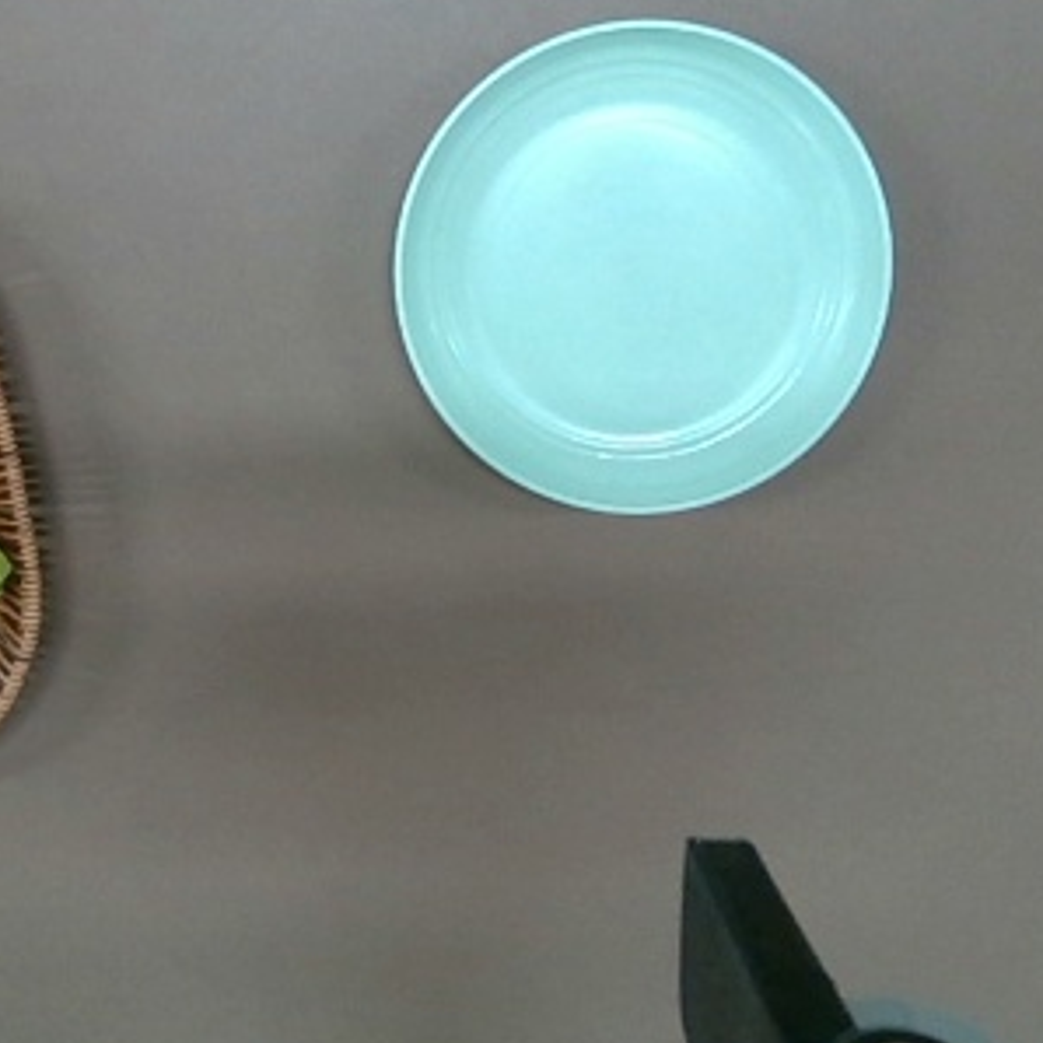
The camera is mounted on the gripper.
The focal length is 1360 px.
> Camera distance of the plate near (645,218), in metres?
0.556
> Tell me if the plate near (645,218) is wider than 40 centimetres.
No.
